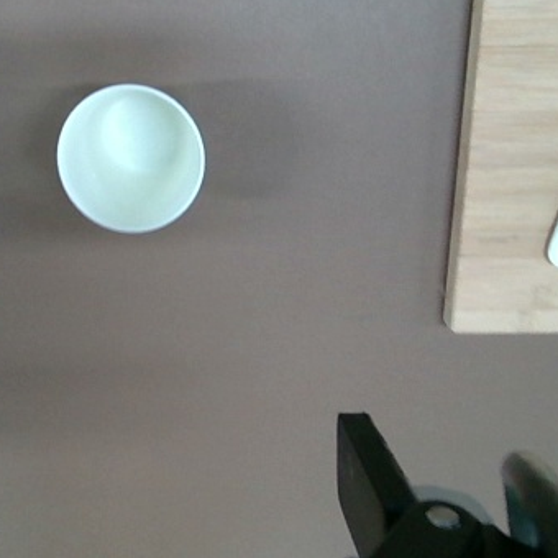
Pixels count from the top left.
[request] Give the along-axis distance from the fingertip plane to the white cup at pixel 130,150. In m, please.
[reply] 0.228 metres.
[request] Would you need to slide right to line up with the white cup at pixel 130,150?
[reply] No.
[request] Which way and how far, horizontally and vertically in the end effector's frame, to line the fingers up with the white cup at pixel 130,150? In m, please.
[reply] 0.023 metres to the left, then 0.060 metres up.
